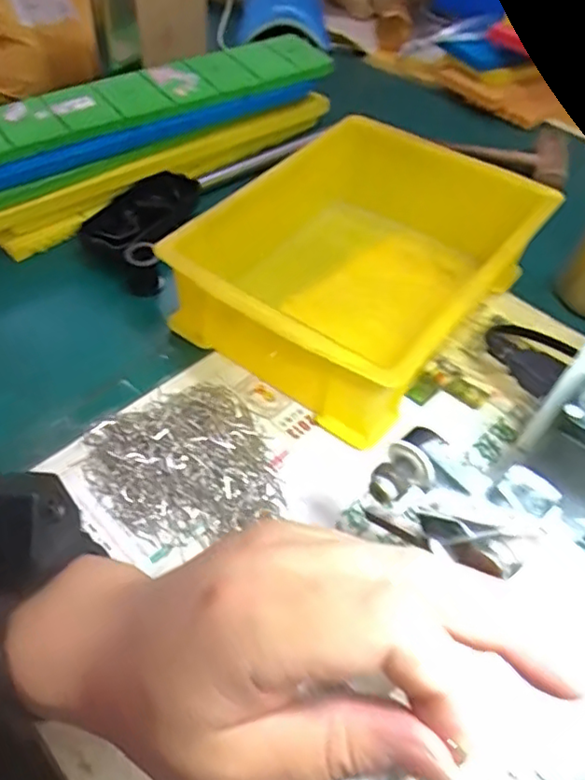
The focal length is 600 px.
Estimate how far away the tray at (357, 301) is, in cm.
42.0
